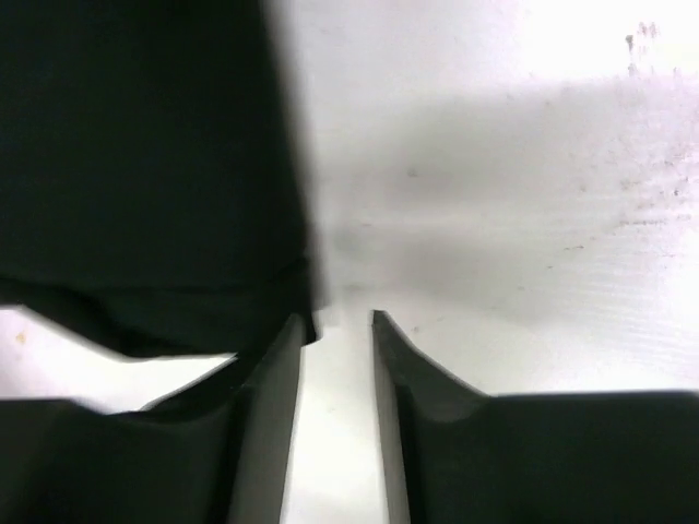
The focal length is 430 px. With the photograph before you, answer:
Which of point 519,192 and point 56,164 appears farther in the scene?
point 56,164

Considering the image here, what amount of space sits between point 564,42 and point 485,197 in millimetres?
50

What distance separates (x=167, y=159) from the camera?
15.5 centimetres

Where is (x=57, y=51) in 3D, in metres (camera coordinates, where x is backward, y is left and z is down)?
(-0.153, 0.105, -0.076)

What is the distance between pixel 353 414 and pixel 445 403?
157 mm

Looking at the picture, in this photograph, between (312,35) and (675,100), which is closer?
(675,100)

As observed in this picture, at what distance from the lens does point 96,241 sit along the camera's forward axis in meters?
0.180

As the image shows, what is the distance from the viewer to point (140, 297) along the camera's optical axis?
18.3cm

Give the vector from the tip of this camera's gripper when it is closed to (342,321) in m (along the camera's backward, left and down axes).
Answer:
(-0.049, -0.001, 0.007)

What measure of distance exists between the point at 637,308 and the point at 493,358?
0.053m

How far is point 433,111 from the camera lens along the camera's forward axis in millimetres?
143

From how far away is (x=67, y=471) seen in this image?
0.106 feet

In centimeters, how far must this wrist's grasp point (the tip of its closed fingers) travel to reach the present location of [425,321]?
4.5

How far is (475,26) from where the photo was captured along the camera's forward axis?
0.128m

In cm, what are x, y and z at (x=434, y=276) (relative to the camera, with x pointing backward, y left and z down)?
(-16.7, -3.2, 0.4)

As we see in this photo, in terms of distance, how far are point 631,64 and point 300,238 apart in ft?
0.375

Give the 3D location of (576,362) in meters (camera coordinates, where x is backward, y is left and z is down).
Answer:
(-0.154, -0.080, 0.035)

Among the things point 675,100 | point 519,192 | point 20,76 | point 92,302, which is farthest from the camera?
point 92,302

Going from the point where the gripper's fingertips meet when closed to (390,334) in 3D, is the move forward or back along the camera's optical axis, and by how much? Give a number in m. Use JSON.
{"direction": "back", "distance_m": 0.032}

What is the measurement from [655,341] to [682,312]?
12mm

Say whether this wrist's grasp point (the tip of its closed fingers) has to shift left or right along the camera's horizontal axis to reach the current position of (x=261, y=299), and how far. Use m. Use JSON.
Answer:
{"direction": "left", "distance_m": 0.030}

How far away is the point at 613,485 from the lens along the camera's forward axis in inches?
1.15

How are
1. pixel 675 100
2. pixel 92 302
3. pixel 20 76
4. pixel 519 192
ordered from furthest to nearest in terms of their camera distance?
pixel 92 302, pixel 20 76, pixel 519 192, pixel 675 100

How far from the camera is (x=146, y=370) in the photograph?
0.300m

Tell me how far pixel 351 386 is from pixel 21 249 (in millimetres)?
167

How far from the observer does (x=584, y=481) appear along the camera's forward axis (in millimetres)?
29

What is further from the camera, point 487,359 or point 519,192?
point 487,359
